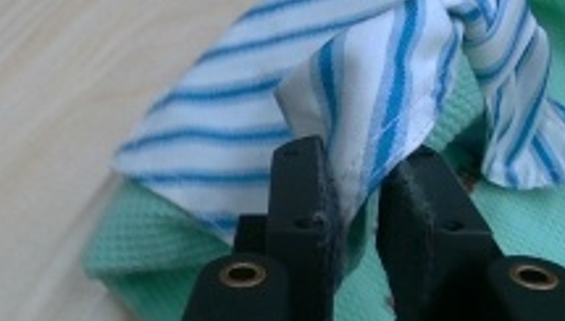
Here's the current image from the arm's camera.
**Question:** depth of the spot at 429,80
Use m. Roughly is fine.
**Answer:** 0.10 m.

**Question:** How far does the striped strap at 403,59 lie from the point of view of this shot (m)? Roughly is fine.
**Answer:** 0.10 m.

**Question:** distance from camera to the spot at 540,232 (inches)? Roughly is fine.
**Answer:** 7 in.

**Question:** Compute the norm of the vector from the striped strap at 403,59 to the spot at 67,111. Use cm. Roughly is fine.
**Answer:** 13 cm.

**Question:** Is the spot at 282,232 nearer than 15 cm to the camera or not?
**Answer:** Yes.

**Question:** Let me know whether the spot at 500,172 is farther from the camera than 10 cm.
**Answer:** Yes.

